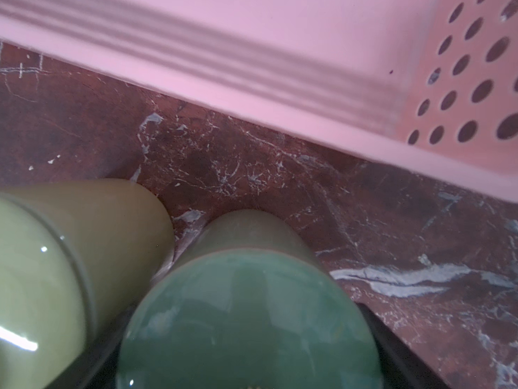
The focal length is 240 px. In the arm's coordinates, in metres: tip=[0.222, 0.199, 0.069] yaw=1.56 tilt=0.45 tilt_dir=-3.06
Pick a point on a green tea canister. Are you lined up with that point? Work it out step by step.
Green tea canister: pixel (242, 322)
Spot straight below the gripper: (246, 315)
Error right in the picture ≈ 0.001 m
Error up in the picture ≈ 0.015 m, after correcting for the viewing angle (in raw pixels, the point is below the landing spot)
Picture right, in the arm's axes = (cos(yaw), sin(yaw)) = (cos(1.56), sin(1.56)) = (0.011, 1.000)
Picture up, in the arm's axes = (-sin(yaw), cos(yaw)) = (-1.000, 0.011)
Move = error right × picture right + error up × picture up = 0.001 × (0.011, 1.000) + 0.015 × (-1.000, 0.011) = (-0.015, 0.001) m
New position = tip + move = (0.222, 0.199) + (-0.015, 0.001) = (0.207, 0.200) m
Distance to move = √((-0.015)² + 0.001²) = 0.015 m
Lined up (within 0.02 m)? 0.015 < 0.02, so yes
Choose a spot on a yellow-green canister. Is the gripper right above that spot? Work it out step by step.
Yellow-green canister: pixel (23, 264)
Spot straight below the gripper: (246, 315)
Error right in the picture ≈ -0.064 m
Error up in the picture ≈ 0.027 m
Picture right, in the arm's axes = (cos(yaw), sin(yaw)) = (cos(1.56), sin(1.56)) = (0.011, 1.000)
Picture up, in the arm's axes = (-sin(yaw), cos(yaw)) = (-1.000, 0.011)
Move = error right × picture right + error up × picture up = -0.064 × (0.011, 1.000) + 0.027 × (-1.000, 0.011) = (-0.028, -0.064) m
New position = tip + move = (0.222, 0.199) + (-0.028, -0.064) = (0.194, 0.135) m
Distance to move = √((-0.028)² + (-0.064)²) = 0.070 m
Lined up (within 0.02 m)? 0.070 ≥ 0.02, so no
